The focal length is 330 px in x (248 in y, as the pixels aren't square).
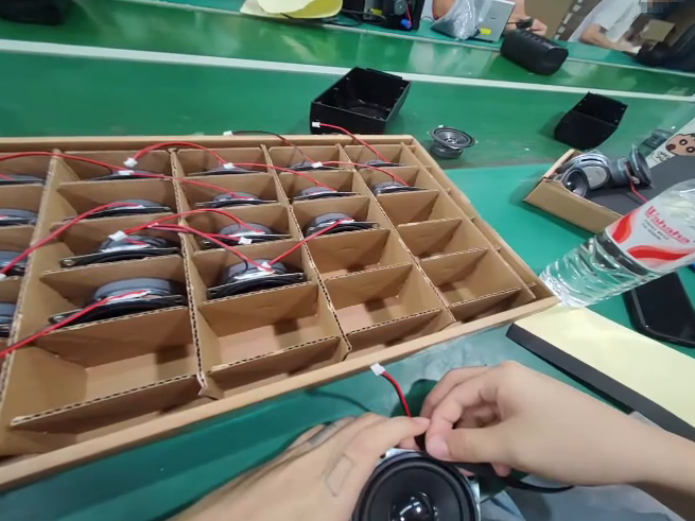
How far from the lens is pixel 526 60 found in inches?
36.97

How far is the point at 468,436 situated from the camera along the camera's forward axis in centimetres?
17.7

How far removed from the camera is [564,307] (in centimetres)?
31.0

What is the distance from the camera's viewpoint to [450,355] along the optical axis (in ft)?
0.877

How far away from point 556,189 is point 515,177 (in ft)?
0.345

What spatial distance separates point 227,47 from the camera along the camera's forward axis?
130.9 cm

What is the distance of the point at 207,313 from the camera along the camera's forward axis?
0.717 ft

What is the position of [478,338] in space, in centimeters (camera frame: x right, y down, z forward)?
(11.6, 9.1, 28.1)

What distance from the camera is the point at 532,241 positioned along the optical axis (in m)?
0.386

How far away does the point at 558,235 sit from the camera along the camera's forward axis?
388 mm

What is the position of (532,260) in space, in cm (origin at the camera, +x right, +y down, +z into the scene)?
(22.7, 0.1, 37.4)

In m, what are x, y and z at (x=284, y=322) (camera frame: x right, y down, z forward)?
(-0.046, 0.063, 0.271)

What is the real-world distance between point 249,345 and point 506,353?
20.7 cm

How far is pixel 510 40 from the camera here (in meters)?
0.999
